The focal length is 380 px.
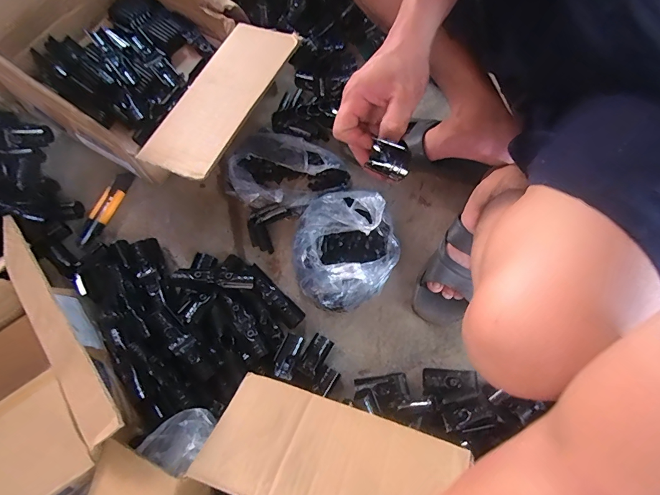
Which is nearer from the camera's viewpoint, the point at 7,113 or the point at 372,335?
the point at 372,335

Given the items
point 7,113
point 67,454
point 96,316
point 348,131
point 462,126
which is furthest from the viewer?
point 7,113

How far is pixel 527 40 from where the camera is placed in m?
0.45

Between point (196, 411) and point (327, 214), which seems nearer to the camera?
point (196, 411)

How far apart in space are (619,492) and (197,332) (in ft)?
1.82

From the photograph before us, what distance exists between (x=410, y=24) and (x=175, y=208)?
0.52 meters

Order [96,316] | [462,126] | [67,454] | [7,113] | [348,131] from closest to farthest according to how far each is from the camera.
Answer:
[348,131], [67,454], [462,126], [96,316], [7,113]

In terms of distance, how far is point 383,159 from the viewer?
0.40 meters

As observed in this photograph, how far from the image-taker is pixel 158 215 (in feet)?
2.37

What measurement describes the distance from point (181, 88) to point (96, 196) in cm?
25.7

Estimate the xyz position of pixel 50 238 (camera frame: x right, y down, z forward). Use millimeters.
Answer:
(-494, -15, 698)

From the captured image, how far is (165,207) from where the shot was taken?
0.72m

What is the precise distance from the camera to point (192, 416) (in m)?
0.54

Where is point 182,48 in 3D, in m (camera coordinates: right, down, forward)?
(-0.286, -0.385, 0.754)

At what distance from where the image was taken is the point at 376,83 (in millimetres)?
386

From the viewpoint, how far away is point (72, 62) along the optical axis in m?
0.69

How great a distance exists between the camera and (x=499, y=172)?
22.78 inches

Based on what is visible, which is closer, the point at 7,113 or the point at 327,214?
the point at 327,214

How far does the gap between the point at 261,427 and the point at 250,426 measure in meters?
0.01

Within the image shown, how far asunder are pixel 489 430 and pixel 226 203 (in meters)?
0.57

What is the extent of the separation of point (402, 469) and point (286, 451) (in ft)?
0.44

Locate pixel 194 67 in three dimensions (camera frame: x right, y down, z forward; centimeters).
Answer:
(-25.6, -34.2, 73.7)

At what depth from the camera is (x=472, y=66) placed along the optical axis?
0.54 m
